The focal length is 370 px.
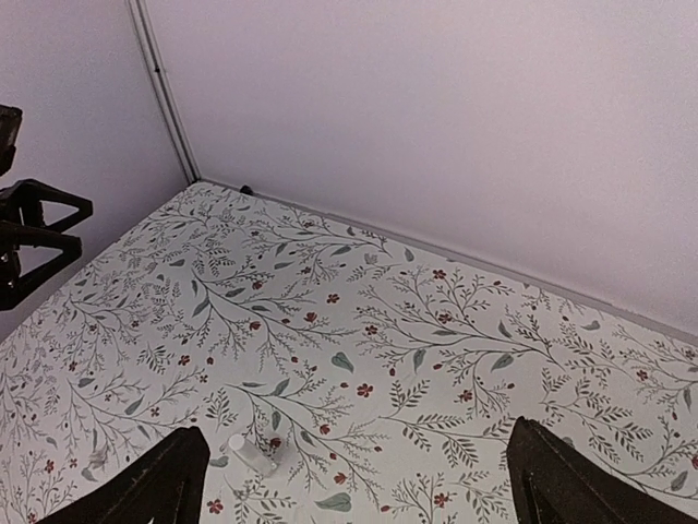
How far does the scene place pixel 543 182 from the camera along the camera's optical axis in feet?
1.289

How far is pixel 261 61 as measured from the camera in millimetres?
520

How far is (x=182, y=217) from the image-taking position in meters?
0.695

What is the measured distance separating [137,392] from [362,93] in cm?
48.9

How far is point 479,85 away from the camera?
1.205ft

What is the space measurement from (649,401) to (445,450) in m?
0.245

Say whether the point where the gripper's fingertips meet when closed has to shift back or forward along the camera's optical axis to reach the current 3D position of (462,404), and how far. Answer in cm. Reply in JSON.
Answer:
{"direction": "forward", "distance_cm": 25.8}

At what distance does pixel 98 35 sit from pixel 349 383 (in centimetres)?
79.0

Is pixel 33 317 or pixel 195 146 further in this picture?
pixel 195 146

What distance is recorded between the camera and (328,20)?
41.4 centimetres

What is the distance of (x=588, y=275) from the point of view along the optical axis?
42.3 cm

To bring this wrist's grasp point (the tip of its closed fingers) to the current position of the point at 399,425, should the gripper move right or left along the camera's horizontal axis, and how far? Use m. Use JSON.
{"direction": "right", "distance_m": 0.048}

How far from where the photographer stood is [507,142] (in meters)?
0.391

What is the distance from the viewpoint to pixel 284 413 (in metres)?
0.371

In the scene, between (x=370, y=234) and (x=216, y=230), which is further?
(x=216, y=230)

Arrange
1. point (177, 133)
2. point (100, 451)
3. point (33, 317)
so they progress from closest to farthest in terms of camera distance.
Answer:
point (100, 451)
point (33, 317)
point (177, 133)

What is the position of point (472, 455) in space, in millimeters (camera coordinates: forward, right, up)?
(309, 117, -187)

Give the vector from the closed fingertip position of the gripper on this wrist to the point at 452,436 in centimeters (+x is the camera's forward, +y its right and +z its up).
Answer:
(23.5, 9.9, -12.1)

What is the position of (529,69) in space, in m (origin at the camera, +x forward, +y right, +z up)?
(0.322, 0.187, 0.199)

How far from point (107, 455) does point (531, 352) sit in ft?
1.692

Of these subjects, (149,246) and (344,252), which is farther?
(149,246)

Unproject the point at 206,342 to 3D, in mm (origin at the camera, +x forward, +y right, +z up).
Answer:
(455, -188, -108)

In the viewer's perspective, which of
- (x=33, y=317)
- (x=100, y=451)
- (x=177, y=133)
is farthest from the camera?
(x=177, y=133)

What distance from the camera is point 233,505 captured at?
295 millimetres

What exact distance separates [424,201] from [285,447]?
368mm

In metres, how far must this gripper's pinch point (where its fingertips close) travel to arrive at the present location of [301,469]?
0.278

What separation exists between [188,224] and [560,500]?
0.722 metres
